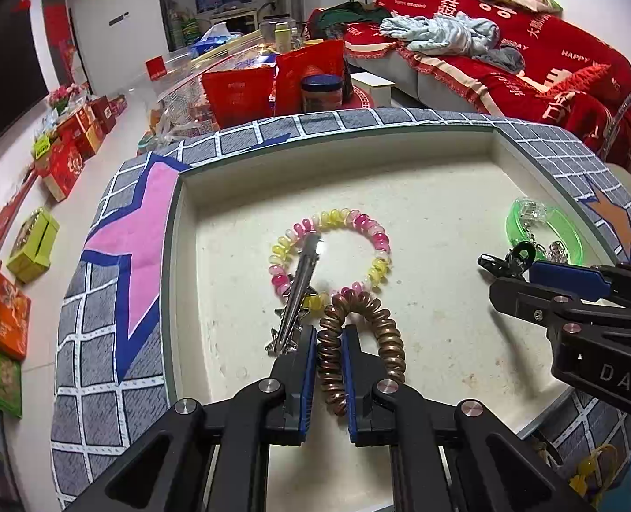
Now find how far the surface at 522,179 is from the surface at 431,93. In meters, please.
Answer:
1.261
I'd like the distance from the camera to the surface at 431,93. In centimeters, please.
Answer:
111.9
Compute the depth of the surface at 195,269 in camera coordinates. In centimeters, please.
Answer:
15.8
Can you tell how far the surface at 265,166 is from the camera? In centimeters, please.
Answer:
18.1
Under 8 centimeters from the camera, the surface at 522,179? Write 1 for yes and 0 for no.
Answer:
0
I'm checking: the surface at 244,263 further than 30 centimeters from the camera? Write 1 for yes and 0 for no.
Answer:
0
